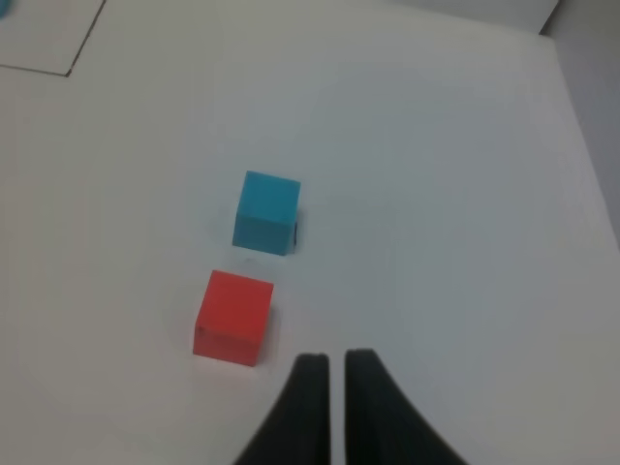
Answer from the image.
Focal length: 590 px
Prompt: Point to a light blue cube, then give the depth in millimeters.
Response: <268, 211>, 410 millimeters

